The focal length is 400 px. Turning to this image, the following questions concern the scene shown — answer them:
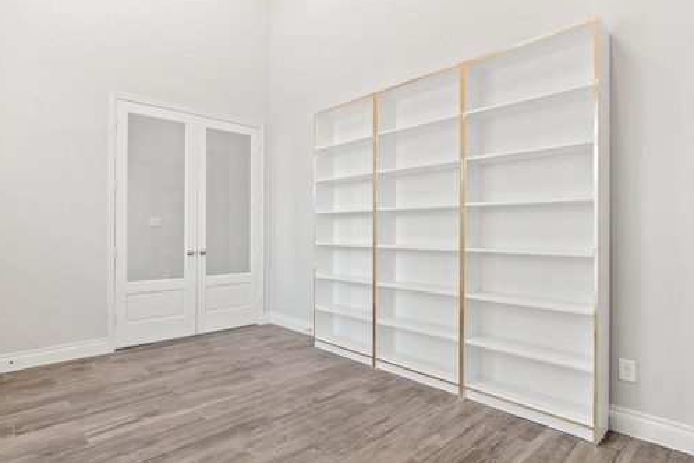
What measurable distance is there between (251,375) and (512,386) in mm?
1916

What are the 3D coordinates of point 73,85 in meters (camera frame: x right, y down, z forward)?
(-2.50, -1.32, 3.54)

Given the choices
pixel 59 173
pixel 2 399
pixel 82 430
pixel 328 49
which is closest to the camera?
pixel 82 430

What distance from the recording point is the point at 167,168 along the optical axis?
4132 mm

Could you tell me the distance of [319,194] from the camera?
13.4 ft

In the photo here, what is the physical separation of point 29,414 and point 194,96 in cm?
331

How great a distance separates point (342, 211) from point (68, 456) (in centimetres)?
263

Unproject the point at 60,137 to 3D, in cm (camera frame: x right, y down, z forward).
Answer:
(-257, -84, 346)

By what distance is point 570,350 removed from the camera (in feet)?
8.18

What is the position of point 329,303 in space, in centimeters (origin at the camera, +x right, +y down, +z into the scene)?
(-18, 73, 399)

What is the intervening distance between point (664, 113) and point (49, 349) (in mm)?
4753

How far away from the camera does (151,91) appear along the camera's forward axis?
158 inches

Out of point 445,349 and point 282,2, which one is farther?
point 282,2

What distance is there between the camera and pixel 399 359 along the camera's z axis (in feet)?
10.7

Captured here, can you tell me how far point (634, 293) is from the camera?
7.53 ft

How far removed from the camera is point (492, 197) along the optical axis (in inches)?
113

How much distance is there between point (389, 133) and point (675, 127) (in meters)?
1.78

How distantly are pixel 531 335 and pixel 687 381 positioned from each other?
0.78m

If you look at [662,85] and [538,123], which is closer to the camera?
[662,85]

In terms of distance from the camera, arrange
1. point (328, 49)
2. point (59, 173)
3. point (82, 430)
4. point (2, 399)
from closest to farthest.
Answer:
point (82, 430) → point (2, 399) → point (59, 173) → point (328, 49)

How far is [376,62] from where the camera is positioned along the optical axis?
149 inches

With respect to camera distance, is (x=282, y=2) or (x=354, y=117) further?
(x=282, y=2)

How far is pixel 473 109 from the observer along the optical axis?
9.27 ft
